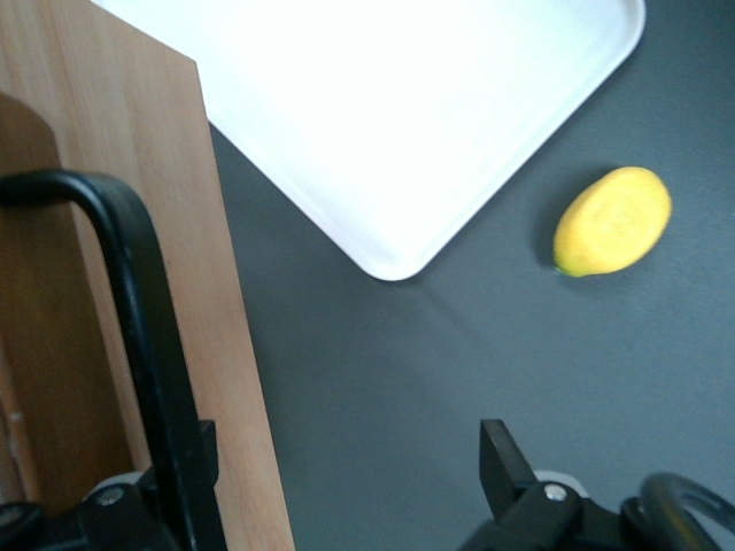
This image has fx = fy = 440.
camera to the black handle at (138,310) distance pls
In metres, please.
I'd estimate 0.099 m.
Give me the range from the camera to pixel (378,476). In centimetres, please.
40.0 cm from the camera.
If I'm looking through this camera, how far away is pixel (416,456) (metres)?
It's roughly 0.389 m from the lens.
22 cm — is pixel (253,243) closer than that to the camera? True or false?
False
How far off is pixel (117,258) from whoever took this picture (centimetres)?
I'd say 9.8 cm.
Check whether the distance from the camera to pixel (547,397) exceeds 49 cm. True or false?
False
